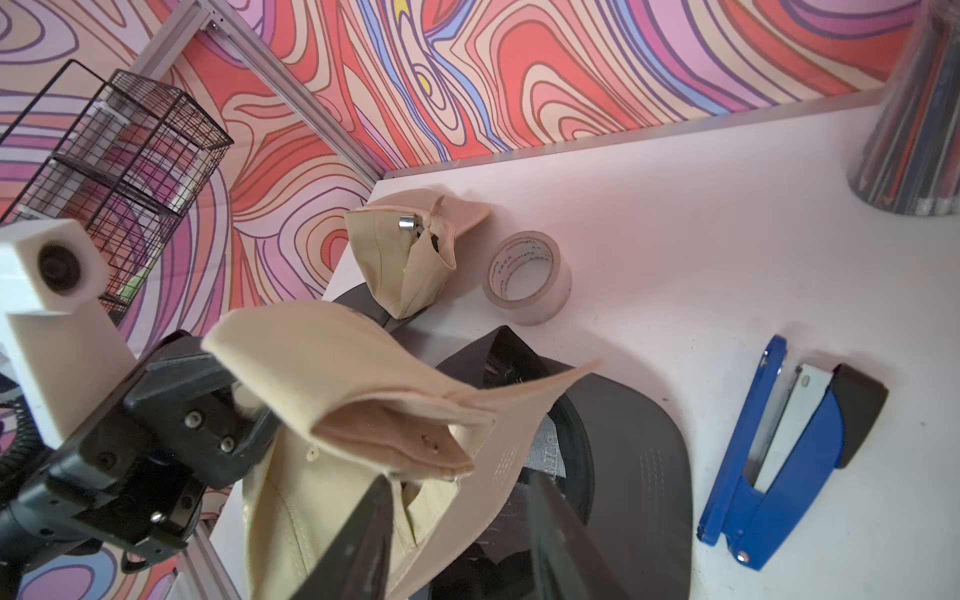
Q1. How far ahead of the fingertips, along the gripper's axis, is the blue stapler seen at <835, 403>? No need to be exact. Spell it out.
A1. eleven centimetres

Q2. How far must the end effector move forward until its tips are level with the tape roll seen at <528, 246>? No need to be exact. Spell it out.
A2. thirty-four centimetres

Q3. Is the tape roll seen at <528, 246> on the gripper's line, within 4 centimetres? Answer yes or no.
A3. no

